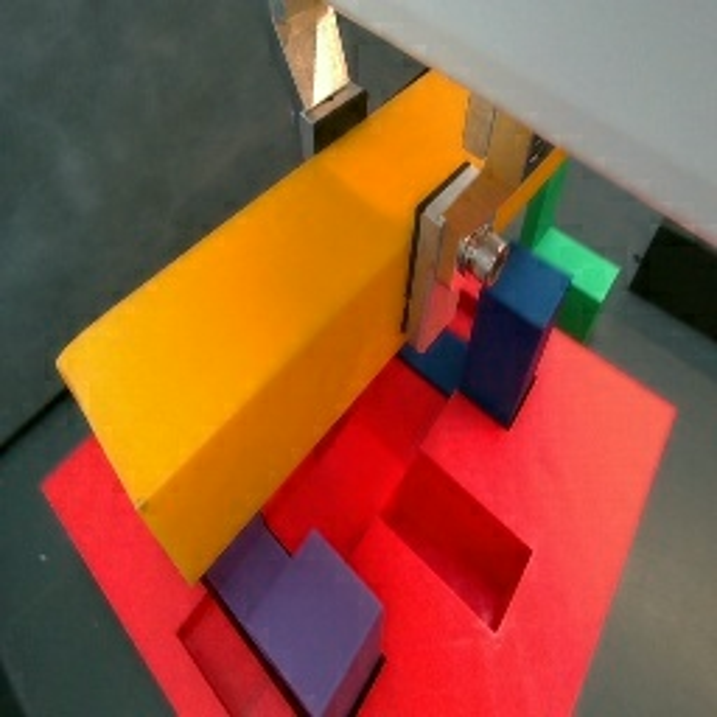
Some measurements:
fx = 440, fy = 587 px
What's the distance from my viewpoint to the spot at column 583, row 513? Reply in plain English. Answer: The picture puts the spot at column 583, row 513 at a depth of 20.1 centimetres.
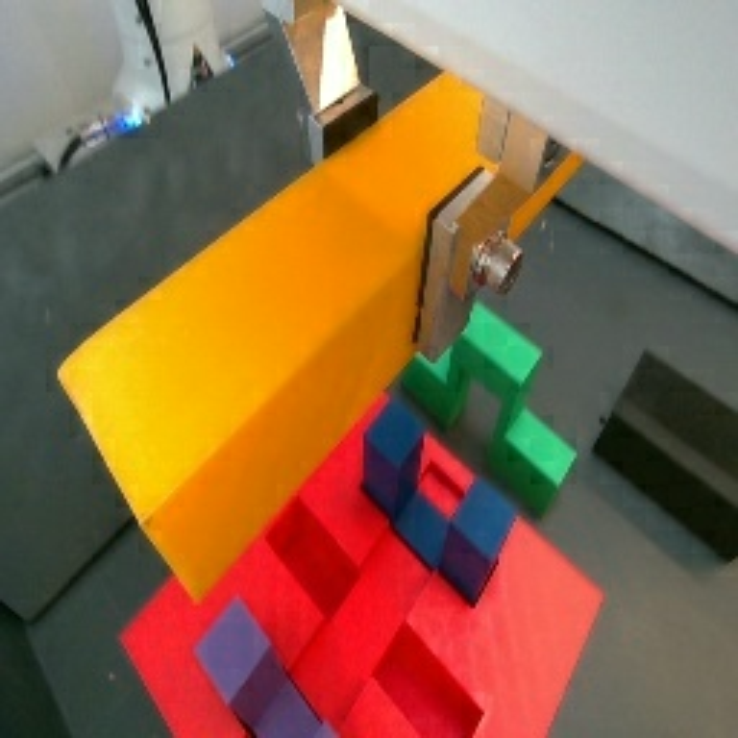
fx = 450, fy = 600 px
What's the distance from my viewpoint to the spot at column 180, row 139? Reply in plain English. Answer: The picture puts the spot at column 180, row 139 at a depth of 41.0 centimetres.
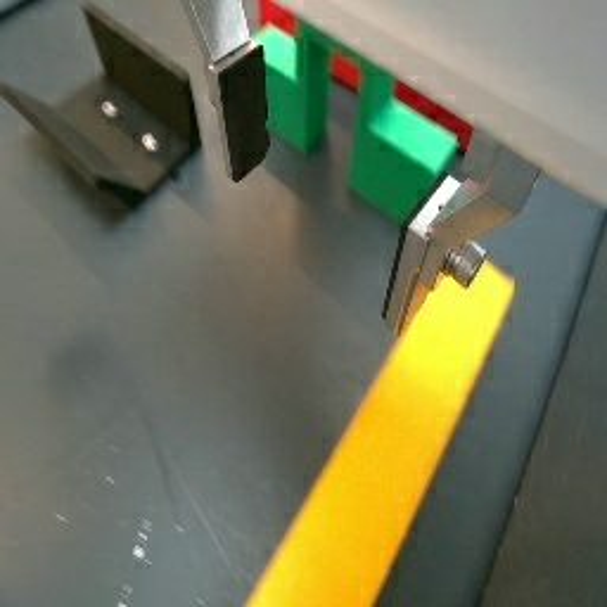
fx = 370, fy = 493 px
What's the distance from my viewpoint to the spot at column 541, row 318? Reply in plain English. Answer: The picture puts the spot at column 541, row 318 at a depth of 23.3 centimetres.
